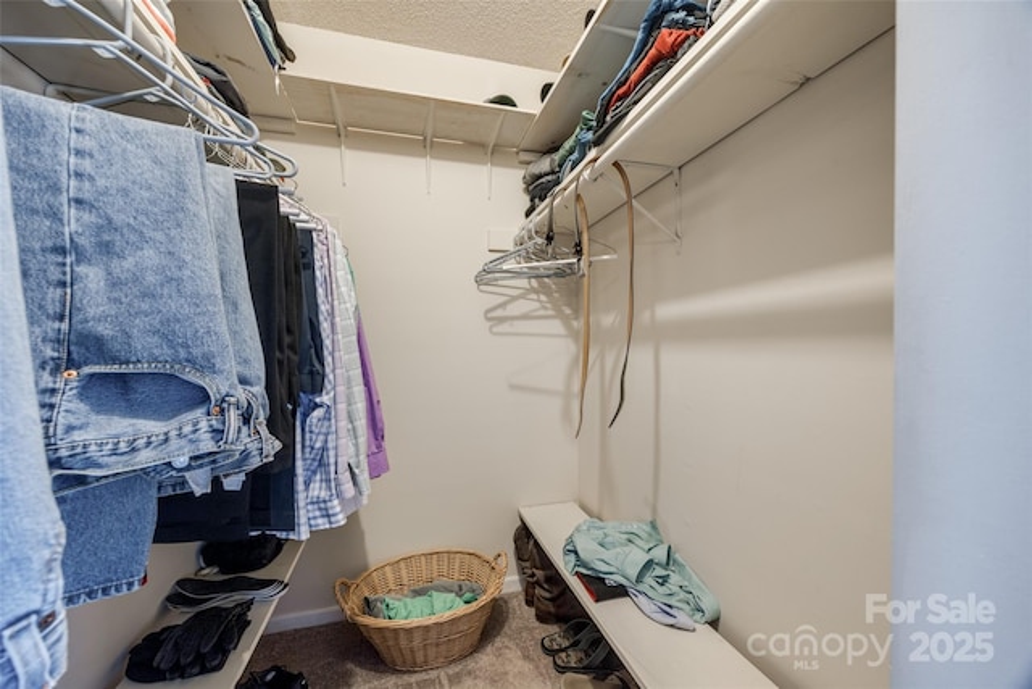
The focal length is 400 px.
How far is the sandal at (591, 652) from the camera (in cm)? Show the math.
Edges: (553, 666), (614, 652)
True size ≈ 21.3 cm
Size in pixels = √((614 − 553)² + (666 − 652)²) = 63 px
Depth = focal length × true size / size in pixels = 400 × 21.3 / 63 = 135.2 cm
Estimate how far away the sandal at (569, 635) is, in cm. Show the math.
Edges: (544, 653), (595, 625)
True size ≈ 21.5 cm
Size in pixels = √((595 − 544)² + (653 − 625)²) = 58 px
Depth = focal length × true size / size in pixels = 400 × 21.5 / 58 = 148.3 cm
